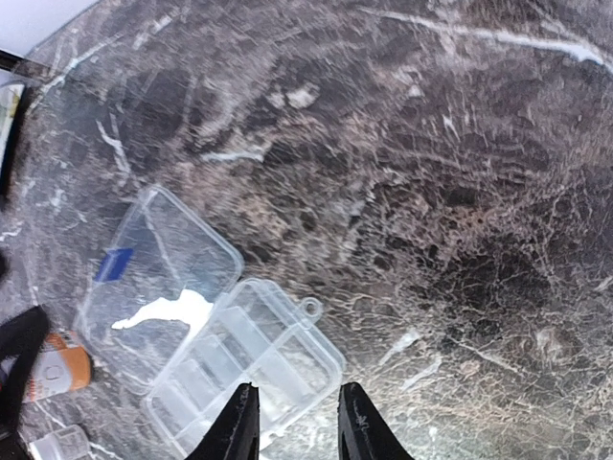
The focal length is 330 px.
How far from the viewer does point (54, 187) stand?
10.61 inches

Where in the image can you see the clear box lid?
(163,259)

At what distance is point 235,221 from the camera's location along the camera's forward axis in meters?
0.172

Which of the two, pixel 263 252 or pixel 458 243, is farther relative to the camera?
pixel 263 252

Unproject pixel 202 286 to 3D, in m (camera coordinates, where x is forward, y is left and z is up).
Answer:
(0.179, 0.054, -0.031)

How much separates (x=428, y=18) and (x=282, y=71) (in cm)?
8.4

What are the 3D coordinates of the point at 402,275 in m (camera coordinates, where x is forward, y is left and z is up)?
(0.136, -0.045, -0.019)

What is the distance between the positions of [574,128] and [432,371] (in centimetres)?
12.6

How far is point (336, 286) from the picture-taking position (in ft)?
0.484

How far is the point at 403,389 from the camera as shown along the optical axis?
13.2 centimetres

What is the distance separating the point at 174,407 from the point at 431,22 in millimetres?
272

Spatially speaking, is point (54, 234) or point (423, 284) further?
point (54, 234)

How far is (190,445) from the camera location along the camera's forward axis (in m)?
0.180

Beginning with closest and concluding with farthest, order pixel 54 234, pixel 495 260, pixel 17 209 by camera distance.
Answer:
pixel 495 260, pixel 54 234, pixel 17 209

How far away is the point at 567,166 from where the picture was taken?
107 millimetres

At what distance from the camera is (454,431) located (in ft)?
0.393

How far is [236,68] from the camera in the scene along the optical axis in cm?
17.8

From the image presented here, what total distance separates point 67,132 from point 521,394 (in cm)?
40.3
